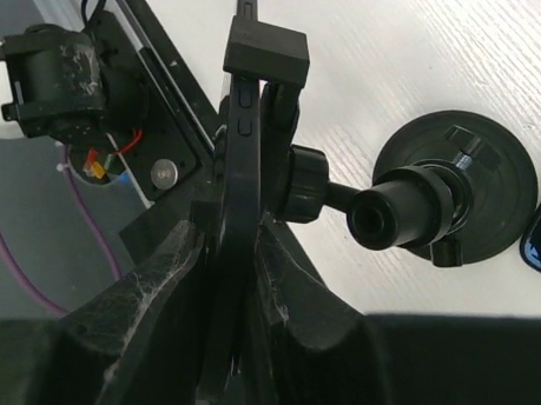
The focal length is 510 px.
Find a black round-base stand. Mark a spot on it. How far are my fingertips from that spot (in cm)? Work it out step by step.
Where the fingertips would meet: pixel (222, 220), depth ≈ 14.9 cm
Black round-base stand: pixel (454, 143), depth ≈ 36.7 cm
Forward = object depth − fingertip depth = 36.7 − 14.9 = 21.8 cm
Right of the fingertips ≈ 16.4 cm
Down from the fingertips ≈ -2.9 cm
Distance = √(forward² + right² + down²) = √(21.8² + 16.4² + (-2.9)²) = 27.4 cm
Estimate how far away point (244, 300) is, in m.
0.103
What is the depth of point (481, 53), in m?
0.369
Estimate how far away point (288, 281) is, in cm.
9.0
